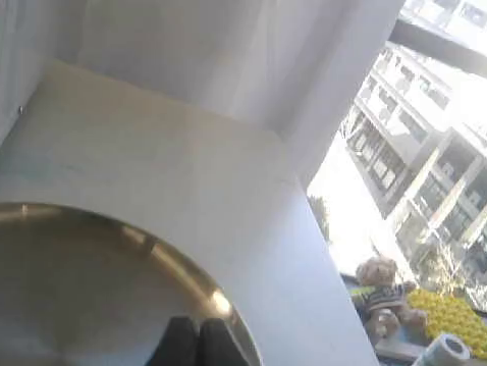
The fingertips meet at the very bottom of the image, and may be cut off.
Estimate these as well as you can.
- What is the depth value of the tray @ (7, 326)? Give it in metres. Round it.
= 0.31
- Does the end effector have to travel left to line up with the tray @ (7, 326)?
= Yes
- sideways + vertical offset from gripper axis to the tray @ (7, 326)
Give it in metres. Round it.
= left 0.12, down 0.10
